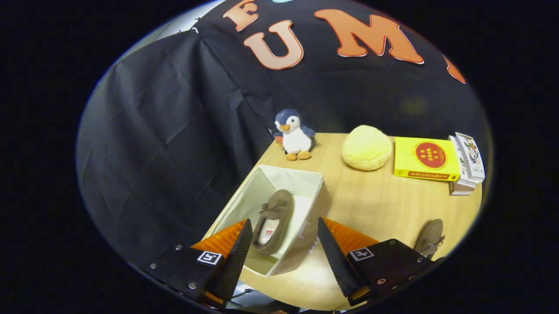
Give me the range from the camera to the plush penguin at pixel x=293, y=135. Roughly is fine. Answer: 53 cm
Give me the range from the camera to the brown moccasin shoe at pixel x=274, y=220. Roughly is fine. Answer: 38 cm
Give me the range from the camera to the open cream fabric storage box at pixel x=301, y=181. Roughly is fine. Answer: 34 cm
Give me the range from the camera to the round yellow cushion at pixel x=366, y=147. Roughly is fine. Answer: 36 cm
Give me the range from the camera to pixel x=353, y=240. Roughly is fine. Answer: 9 cm
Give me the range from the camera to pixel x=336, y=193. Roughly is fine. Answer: 42 cm
